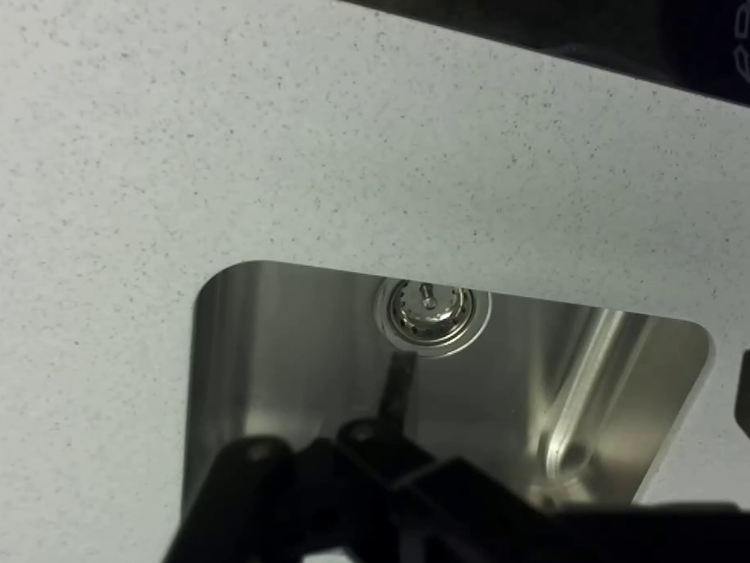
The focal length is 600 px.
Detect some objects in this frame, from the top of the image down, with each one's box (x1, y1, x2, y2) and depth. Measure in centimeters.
- stainless steel sink: [184, 262, 709, 508]; 65.1 cm
- metal sink strainer: [375, 279, 491, 357]; 60.5 cm

